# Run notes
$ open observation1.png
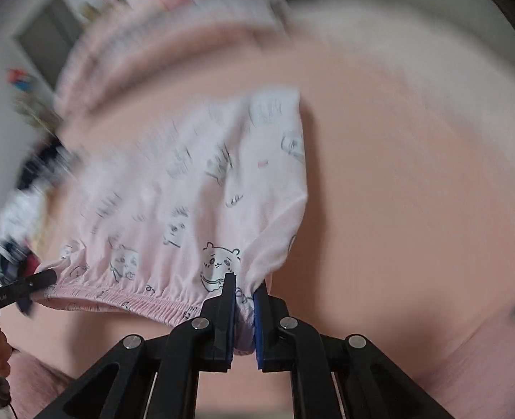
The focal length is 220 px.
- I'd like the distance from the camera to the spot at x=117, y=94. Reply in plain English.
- The spot at x=117, y=94 has a depth from the camera of 613 millimetres.
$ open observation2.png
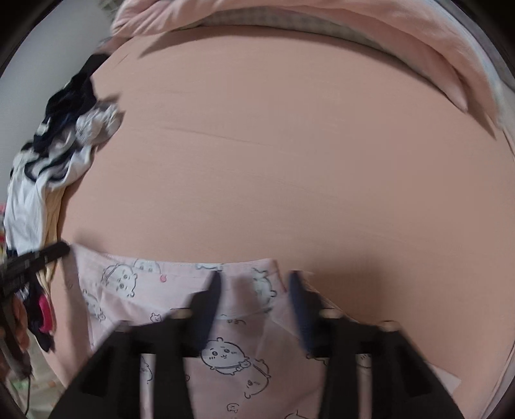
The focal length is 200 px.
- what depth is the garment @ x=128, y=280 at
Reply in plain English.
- The depth at the garment @ x=128, y=280 is 166 millimetres.
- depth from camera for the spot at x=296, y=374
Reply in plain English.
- The camera sees the spot at x=296, y=374 at a depth of 121 millimetres.
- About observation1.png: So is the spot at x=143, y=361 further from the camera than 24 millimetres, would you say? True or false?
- true
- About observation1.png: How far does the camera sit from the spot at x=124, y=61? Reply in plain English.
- The z-distance from the camera to the spot at x=124, y=61 is 531 millimetres.
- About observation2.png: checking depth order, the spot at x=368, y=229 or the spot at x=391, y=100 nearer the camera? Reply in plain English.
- Weighing the spot at x=368, y=229 against the spot at x=391, y=100 for camera distance, the nearer is the spot at x=368, y=229.
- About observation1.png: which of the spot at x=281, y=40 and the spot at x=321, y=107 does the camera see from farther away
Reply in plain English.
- Comparing the spot at x=321, y=107 and the spot at x=281, y=40, the more distant object is the spot at x=281, y=40.
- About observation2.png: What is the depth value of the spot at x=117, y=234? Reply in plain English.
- Along the camera's viewing axis, the spot at x=117, y=234 is 183 millimetres out.
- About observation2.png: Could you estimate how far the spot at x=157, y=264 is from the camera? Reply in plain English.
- The distance from the camera to the spot at x=157, y=264 is 164 millimetres.
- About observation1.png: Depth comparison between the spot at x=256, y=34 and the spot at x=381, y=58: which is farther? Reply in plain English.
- When the spot at x=256, y=34 and the spot at x=381, y=58 are compared by camera distance, the farther is the spot at x=256, y=34.
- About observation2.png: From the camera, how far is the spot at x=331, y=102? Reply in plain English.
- In camera coordinates, the spot at x=331, y=102 has a depth of 179 millimetres.
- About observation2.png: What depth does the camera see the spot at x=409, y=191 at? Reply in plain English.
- In camera coordinates, the spot at x=409, y=191 has a depth of 139 millimetres.
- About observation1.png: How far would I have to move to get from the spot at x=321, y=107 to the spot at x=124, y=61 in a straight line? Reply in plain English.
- The distance separating the spot at x=321, y=107 and the spot at x=124, y=61 is roughly 665 millimetres.
